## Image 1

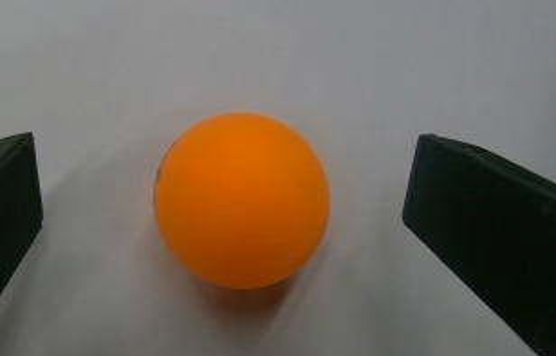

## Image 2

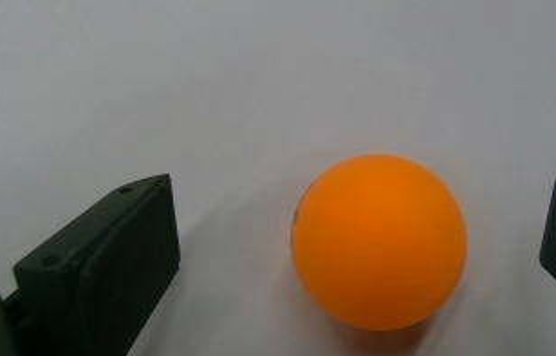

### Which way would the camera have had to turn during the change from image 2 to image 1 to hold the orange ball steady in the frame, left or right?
Left

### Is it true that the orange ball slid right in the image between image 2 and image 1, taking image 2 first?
No

